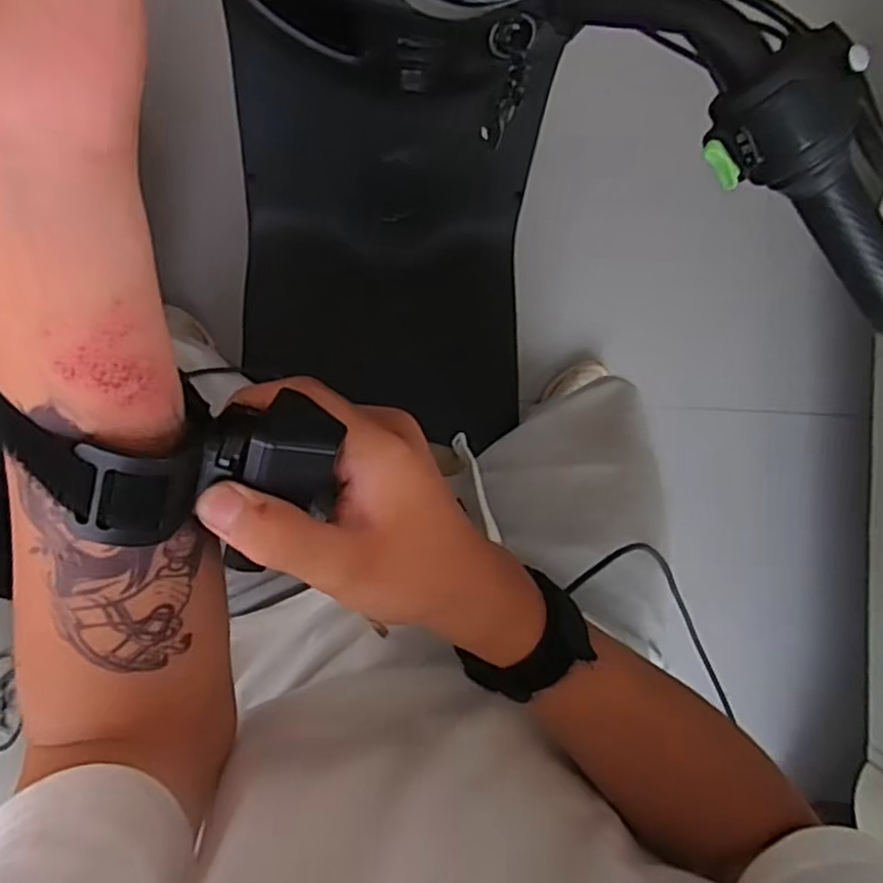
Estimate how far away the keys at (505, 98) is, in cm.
64.7
